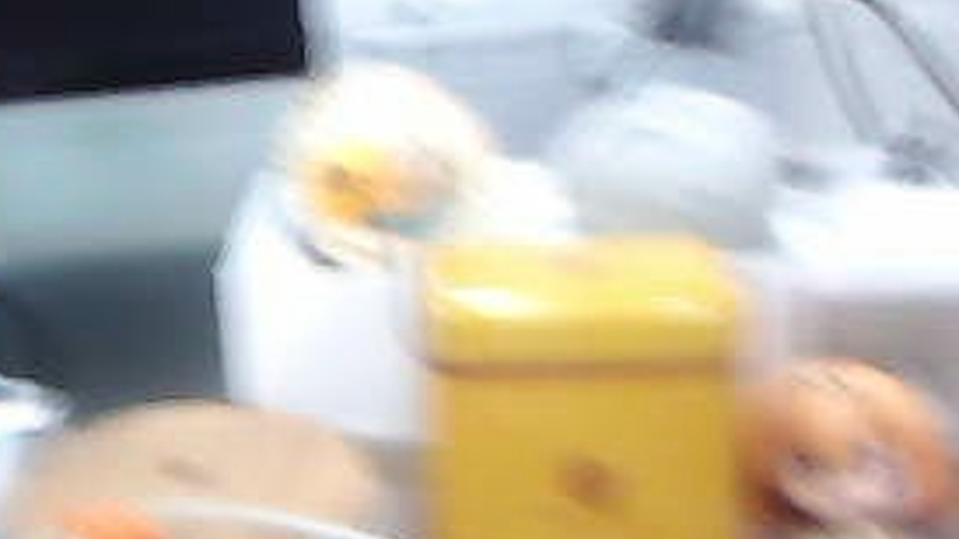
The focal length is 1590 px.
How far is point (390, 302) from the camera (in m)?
0.49
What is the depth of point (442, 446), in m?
0.43
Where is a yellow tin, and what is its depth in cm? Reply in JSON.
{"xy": [586, 355], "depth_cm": 42.2}
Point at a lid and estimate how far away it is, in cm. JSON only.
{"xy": [624, 295], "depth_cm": 42.7}
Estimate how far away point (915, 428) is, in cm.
45.2
